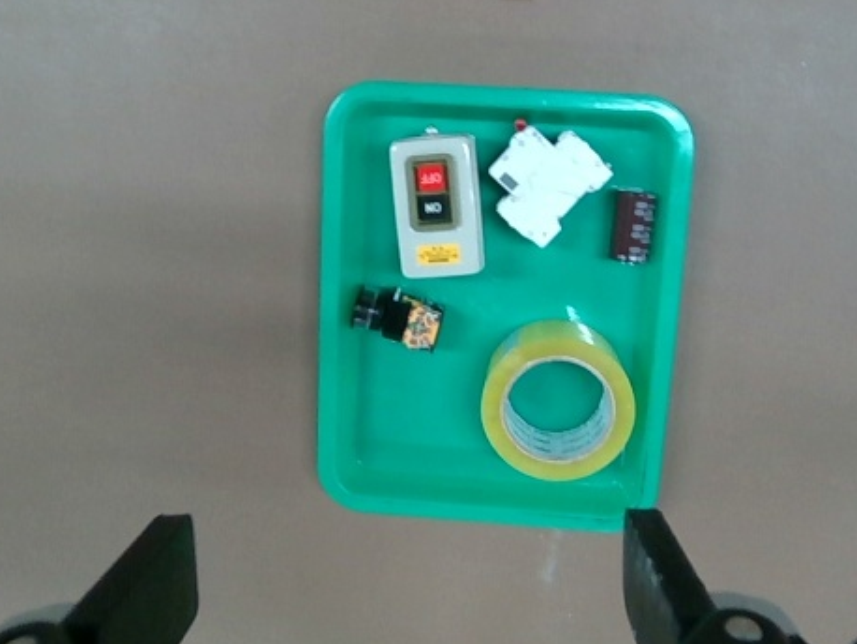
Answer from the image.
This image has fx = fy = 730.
How far to the left or right of where the gripper is pointing is the green tray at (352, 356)? Answer in cm. Spell it out. left by seven centimetres
how much further forward from the fingertips to the green tray
Answer in cm. Spell it out. forty centimetres
